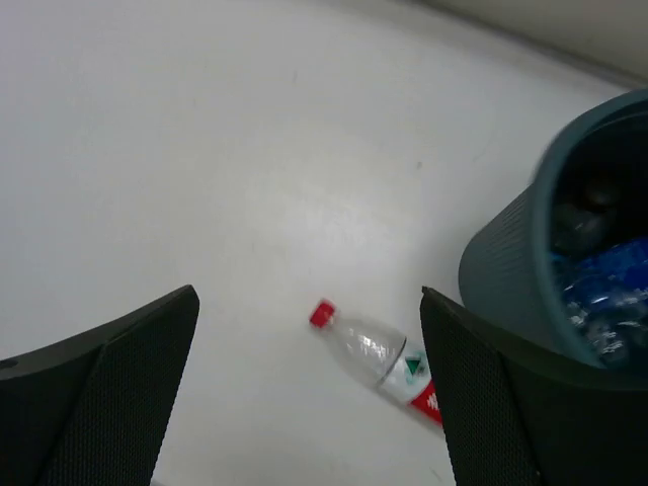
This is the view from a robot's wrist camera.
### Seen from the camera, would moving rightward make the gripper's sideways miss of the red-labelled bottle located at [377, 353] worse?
no

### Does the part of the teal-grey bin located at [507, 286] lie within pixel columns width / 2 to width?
yes

